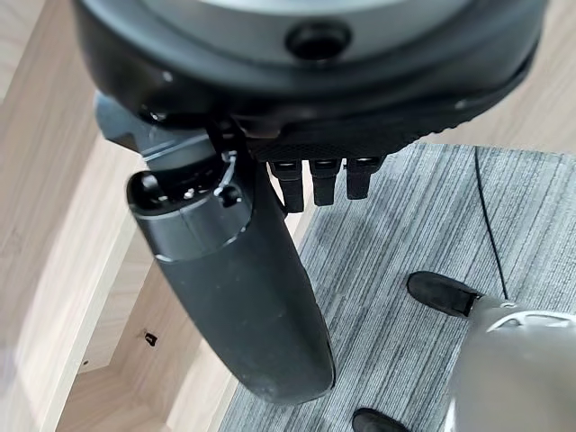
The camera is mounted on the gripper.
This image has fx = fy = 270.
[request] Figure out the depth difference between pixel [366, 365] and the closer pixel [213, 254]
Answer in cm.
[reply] 52.7 cm.
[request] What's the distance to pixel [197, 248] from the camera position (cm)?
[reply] 6.5 cm.
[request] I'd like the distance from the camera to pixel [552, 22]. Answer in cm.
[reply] 23.8 cm.
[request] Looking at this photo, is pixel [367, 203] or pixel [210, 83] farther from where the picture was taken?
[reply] Pixel [367, 203].
